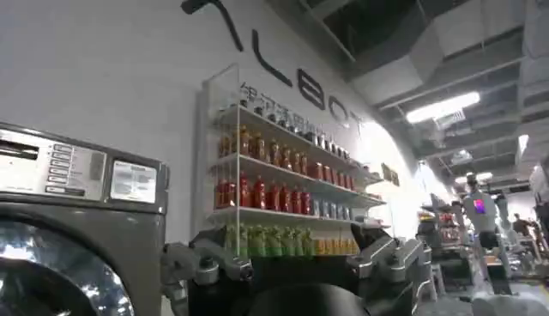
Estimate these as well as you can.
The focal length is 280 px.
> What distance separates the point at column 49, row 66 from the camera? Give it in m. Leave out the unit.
1.194
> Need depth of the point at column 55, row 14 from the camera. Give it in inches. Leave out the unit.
49.6
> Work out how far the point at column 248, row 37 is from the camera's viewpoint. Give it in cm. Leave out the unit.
227.2
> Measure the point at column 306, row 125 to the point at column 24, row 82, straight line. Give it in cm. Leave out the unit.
197.2
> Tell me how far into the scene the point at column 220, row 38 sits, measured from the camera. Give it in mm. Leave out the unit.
2031
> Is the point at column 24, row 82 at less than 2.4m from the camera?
Yes.
